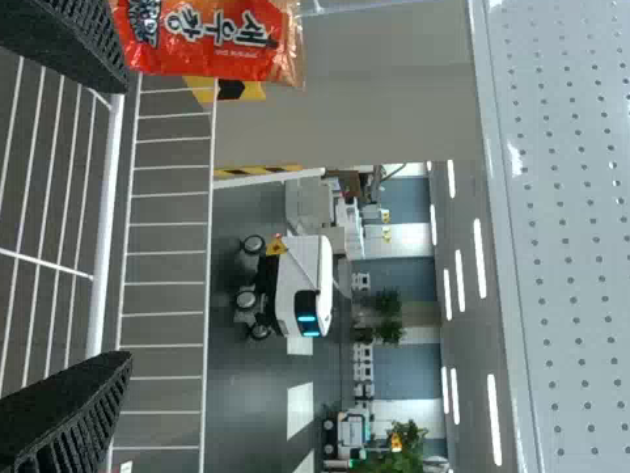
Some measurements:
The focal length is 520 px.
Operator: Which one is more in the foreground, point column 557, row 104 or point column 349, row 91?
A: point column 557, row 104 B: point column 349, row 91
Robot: A: point column 557, row 104
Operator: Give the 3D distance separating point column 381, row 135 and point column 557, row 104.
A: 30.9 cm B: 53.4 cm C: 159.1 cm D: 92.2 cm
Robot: C: 159.1 cm
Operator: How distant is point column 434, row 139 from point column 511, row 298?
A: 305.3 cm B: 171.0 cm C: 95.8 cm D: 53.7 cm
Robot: B: 171.0 cm
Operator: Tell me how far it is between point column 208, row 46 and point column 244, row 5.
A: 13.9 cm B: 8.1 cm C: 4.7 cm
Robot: C: 4.7 cm
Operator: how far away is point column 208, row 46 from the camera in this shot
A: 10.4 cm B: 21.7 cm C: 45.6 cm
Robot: C: 45.6 cm
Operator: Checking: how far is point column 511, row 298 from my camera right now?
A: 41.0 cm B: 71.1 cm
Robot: A: 41.0 cm
